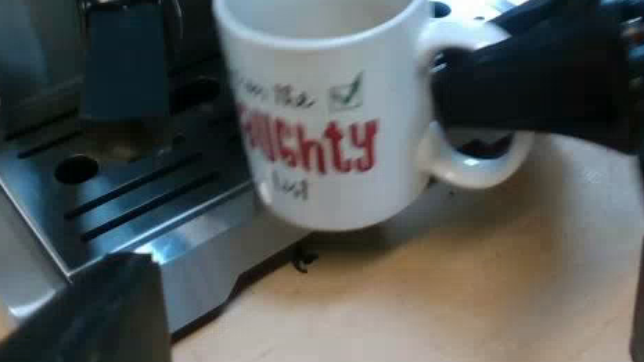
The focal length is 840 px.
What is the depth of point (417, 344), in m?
0.378
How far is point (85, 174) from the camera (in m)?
0.378
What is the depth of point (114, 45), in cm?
21.8
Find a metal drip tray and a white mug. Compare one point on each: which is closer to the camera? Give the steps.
Metal drip tray: pixel (100, 178), depth: about 37.1 cm
White mug: pixel (322, 81), depth: about 29.0 cm
Compare the depths: 29.0 < 37.1
Closer: white mug
